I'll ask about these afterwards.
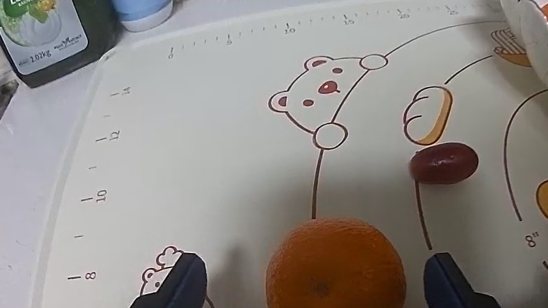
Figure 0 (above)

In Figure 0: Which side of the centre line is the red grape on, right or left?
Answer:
right
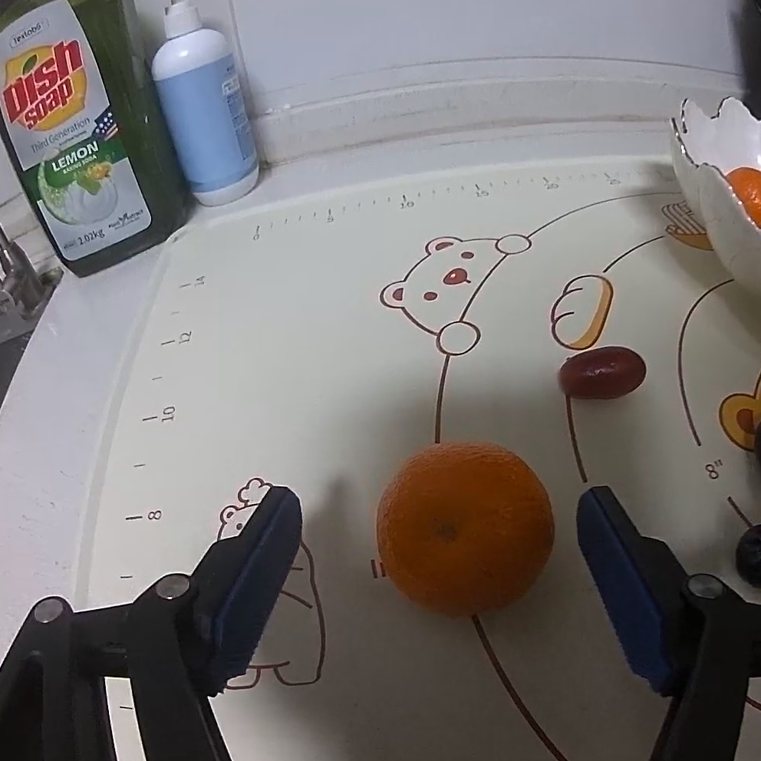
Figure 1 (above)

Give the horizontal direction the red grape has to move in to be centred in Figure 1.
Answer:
left
